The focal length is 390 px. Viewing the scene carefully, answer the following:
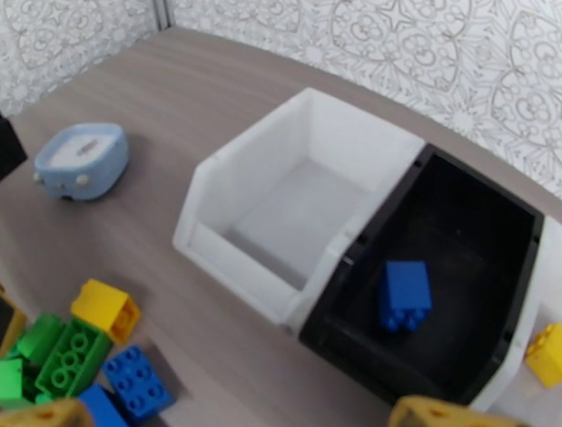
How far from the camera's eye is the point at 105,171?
13.36 inches

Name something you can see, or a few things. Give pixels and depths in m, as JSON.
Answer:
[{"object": "blue lego", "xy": [404, 295], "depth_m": 0.253}, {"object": "yellow lego", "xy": [554, 354], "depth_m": 0.216}]

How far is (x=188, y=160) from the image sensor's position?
15.39 inches

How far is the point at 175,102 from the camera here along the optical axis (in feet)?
1.522

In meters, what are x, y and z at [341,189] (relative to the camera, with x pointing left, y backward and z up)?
(-0.058, -0.360, 0.023)

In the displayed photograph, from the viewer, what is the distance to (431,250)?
1.032ft

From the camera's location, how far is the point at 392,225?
0.269 meters

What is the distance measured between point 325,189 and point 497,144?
265mm

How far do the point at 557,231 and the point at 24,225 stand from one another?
0.502 metres

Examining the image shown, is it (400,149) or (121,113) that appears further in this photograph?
(121,113)

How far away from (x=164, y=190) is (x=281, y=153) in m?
0.120

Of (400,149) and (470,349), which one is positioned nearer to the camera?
(470,349)

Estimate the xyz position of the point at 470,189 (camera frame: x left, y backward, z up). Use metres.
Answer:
(-0.155, -0.279, 0.021)

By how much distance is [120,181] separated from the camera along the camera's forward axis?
371 millimetres

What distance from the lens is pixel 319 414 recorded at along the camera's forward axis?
231 mm

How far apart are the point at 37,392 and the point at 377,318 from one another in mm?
270

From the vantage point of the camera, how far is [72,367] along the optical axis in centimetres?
22.3

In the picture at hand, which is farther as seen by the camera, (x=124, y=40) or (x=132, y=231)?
(x=124, y=40)
